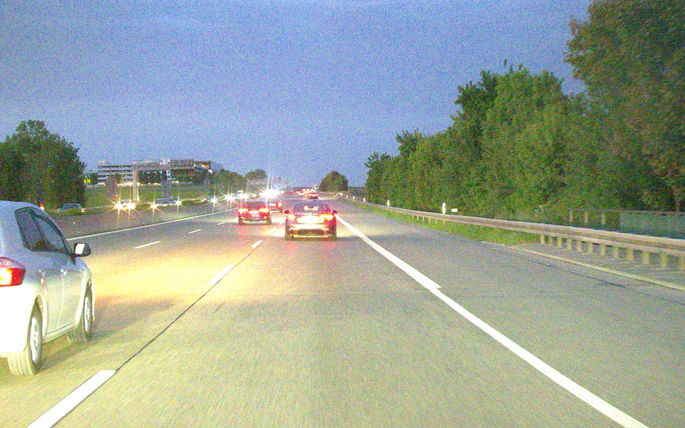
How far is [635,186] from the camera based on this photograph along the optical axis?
44640 mm

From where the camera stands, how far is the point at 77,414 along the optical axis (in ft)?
30.2

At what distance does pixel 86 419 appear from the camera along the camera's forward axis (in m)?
8.98

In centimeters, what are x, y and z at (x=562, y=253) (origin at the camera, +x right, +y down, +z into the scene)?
(552, 98, 3289)

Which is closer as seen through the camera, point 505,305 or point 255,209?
point 505,305

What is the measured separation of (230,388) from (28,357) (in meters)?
1.71

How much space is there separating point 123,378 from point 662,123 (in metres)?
29.6

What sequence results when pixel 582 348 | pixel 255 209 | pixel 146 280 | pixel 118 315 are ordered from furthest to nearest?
pixel 255 209, pixel 146 280, pixel 118 315, pixel 582 348

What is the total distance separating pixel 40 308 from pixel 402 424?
356 centimetres

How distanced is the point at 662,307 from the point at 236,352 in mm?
7685

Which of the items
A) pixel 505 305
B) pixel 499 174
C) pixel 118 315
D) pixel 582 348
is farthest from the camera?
pixel 499 174

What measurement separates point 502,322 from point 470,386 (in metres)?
5.40

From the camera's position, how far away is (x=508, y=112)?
7130 centimetres

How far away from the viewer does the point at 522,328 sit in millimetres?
15320

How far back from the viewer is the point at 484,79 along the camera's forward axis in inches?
3077

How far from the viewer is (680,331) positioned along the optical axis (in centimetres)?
1510

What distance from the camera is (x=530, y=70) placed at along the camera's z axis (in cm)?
7103

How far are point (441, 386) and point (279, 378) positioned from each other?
1424mm

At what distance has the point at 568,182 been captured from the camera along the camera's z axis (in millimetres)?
55634

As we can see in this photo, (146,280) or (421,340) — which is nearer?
(421,340)

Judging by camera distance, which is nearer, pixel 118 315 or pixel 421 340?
pixel 421 340

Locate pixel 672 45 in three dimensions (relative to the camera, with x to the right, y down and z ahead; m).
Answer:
(9.82, -5.00, 39.22)

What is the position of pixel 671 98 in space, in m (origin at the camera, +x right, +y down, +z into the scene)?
(10.01, -3.50, 40.01)
